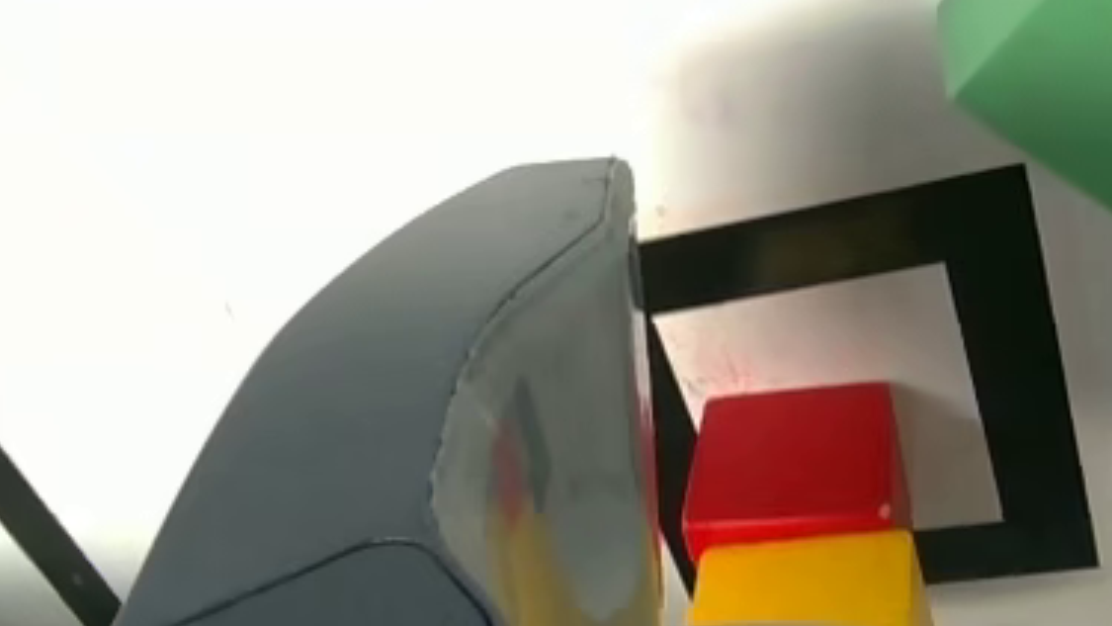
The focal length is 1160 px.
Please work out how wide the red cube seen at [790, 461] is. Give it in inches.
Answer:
roughly 1.6 in
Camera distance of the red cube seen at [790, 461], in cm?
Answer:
roughly 23.2 cm
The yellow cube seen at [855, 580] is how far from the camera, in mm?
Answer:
roughly 210 mm
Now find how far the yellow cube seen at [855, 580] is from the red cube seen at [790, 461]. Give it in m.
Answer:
roughly 0.030 m
